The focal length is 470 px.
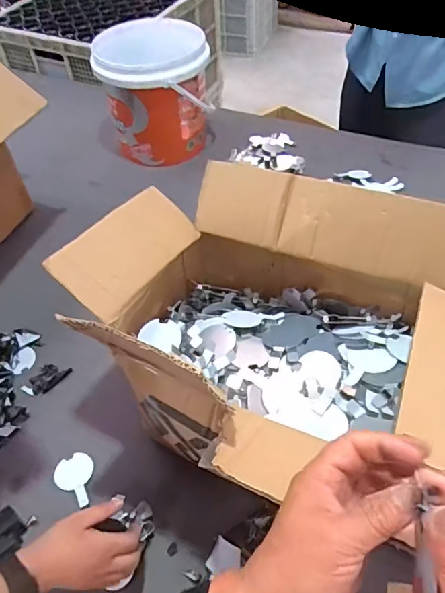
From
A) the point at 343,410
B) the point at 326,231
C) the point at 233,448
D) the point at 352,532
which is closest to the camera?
the point at 352,532

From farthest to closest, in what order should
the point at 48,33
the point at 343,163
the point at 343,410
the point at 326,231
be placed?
1. the point at 48,33
2. the point at 343,163
3. the point at 326,231
4. the point at 343,410

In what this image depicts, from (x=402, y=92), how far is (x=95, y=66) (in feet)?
2.422

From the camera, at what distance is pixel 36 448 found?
28.87 inches

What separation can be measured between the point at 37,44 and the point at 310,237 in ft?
4.702

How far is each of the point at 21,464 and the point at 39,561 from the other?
0.246 metres

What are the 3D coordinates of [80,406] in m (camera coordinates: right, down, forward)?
(-0.234, 0.181, 0.776)

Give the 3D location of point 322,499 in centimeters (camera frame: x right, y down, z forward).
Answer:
(5.9, 11.9, 27.8)

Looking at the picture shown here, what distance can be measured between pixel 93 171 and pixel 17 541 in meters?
1.033

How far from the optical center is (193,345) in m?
0.613

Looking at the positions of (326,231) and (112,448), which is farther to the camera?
(112,448)

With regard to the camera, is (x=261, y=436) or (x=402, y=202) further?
(x=402, y=202)

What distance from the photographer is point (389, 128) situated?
1.291 m

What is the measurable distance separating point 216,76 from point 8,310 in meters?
1.615

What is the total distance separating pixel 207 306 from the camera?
719 mm

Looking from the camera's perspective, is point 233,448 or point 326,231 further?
point 326,231

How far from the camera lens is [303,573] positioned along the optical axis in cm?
25.2

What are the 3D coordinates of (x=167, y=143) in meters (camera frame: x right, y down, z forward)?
(-0.138, -0.380, 1.171)

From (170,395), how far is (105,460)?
0.855 feet

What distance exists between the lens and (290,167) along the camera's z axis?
1185mm

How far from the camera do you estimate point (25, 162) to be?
1.282 metres

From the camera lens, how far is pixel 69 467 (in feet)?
2.327

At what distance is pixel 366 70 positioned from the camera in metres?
1.212
